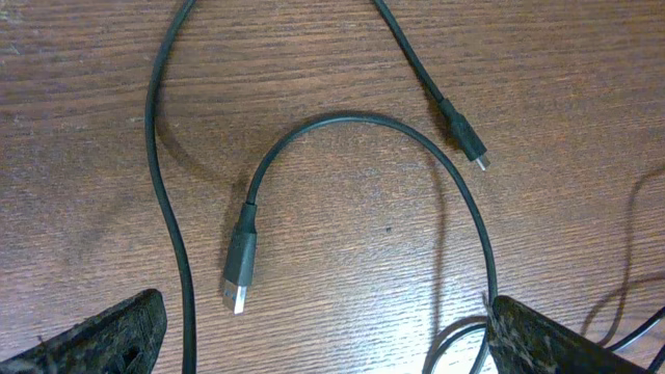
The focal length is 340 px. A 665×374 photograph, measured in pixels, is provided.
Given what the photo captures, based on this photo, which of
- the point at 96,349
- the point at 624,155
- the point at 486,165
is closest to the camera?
the point at 96,349

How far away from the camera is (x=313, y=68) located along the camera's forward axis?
0.564ft

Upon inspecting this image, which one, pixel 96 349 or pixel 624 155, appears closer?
pixel 96 349

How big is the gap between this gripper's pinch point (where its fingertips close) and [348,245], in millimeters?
81

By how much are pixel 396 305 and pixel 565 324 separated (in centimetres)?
10.8

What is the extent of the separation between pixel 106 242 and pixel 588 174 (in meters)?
0.265

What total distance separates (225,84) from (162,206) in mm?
65

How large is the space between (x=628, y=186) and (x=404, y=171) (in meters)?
0.147

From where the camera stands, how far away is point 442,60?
0.184 metres

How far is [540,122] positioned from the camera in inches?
7.70

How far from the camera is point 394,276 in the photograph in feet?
0.588

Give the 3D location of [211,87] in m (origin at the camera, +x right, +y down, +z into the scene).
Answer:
(-0.057, -0.047, 0.163)

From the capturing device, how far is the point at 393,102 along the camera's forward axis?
179 mm

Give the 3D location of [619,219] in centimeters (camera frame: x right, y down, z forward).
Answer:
(17.9, 2.1, 20.5)

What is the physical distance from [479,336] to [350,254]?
89mm

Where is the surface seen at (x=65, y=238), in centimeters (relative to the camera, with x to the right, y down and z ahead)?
(-12.0, 2.4, 15.1)

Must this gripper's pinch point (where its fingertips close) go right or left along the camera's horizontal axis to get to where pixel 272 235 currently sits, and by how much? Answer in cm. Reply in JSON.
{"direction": "left", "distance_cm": 2.8}

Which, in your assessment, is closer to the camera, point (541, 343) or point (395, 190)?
point (541, 343)

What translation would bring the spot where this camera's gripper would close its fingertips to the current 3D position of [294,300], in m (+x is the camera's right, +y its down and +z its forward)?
(-0.017, 0.023, 0.075)

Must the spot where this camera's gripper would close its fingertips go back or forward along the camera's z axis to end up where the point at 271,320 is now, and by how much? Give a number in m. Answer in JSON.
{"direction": "forward", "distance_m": 0.073}

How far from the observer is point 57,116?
151 millimetres

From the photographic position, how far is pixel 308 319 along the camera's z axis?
0.171m

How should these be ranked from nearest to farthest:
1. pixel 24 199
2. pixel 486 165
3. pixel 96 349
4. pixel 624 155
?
pixel 96 349 → pixel 24 199 → pixel 486 165 → pixel 624 155

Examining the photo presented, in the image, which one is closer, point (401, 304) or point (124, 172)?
point (124, 172)

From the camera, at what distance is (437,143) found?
0.184 m

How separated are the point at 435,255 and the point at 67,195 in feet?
0.600

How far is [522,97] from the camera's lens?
0.634 ft
